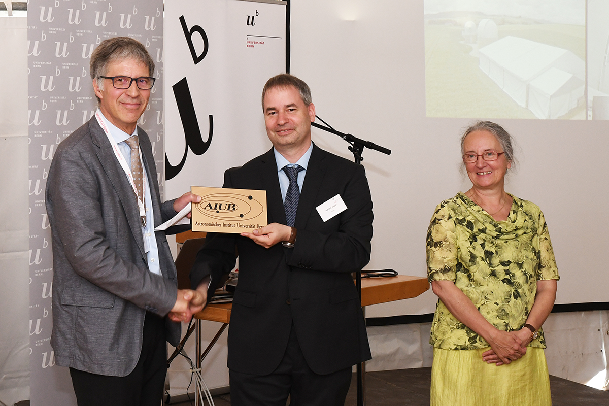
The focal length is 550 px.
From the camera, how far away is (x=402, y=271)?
487 centimetres

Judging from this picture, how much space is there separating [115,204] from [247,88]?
8.63ft

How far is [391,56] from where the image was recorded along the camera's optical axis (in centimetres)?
483

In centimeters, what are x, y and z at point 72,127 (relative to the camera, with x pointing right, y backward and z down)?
(-141, -335, -46)

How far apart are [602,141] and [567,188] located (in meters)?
0.57

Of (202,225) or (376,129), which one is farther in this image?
(376,129)

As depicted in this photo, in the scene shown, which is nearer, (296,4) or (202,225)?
(202,225)

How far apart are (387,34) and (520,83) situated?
52.1 inches

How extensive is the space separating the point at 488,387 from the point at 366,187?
3.23 feet

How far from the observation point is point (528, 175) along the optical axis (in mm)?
5152

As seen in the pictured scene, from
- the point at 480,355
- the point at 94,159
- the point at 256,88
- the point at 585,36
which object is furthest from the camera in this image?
the point at 585,36

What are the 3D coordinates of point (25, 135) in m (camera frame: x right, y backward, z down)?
(-1.95, -3.88, -0.47)

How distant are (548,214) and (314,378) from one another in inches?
156

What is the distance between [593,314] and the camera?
17.5ft

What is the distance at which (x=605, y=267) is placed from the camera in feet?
17.3

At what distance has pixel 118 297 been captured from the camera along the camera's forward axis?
178cm

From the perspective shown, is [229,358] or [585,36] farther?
[585,36]

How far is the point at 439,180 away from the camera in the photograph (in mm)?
4965

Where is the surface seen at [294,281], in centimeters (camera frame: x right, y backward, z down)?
(-4, -198, 28)

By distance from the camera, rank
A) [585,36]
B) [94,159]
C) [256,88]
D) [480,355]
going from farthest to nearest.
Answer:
[585,36] > [256,88] > [480,355] > [94,159]

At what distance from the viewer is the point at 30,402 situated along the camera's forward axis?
3.24m

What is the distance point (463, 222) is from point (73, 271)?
1.53 m

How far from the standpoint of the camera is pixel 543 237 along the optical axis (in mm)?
2434
